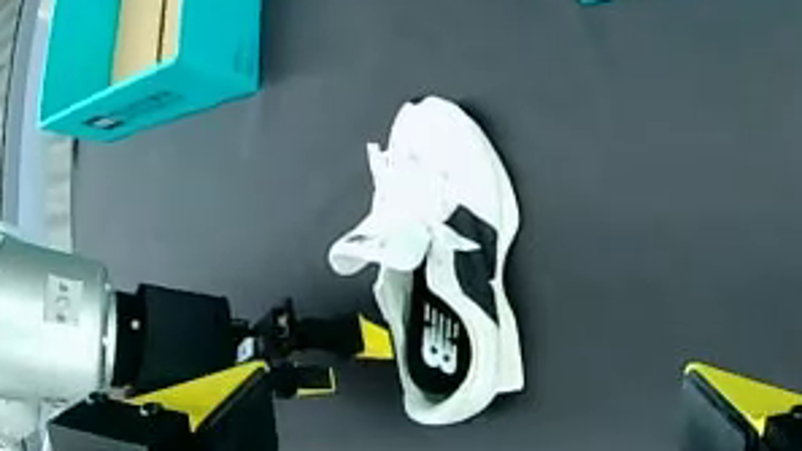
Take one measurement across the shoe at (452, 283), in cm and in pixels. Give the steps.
Actual span ≈ 24.9 cm
Edges: (382, 148), (508, 390)
Apparent span = sqrt((508 - 382)^2 + (390 - 148)^2) = 273 px
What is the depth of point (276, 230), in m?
0.62
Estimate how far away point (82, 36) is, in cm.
73.7
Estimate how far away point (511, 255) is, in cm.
52.0
